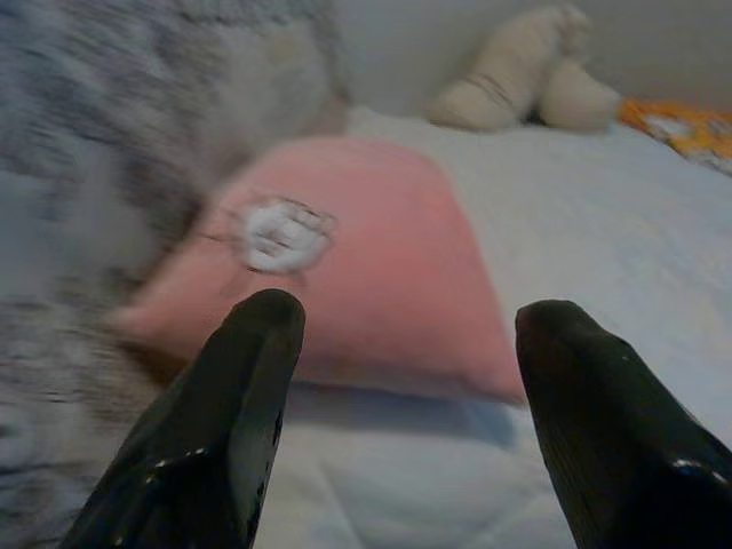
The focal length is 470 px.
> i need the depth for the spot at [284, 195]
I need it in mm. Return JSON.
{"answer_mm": 395}
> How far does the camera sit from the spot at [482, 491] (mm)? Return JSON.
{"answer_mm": 338}
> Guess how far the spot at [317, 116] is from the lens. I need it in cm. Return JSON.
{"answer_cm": 99.8}
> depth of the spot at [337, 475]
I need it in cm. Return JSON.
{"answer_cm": 34.1}
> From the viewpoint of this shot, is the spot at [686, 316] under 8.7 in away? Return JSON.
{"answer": false}
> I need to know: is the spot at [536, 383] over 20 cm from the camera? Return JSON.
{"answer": false}
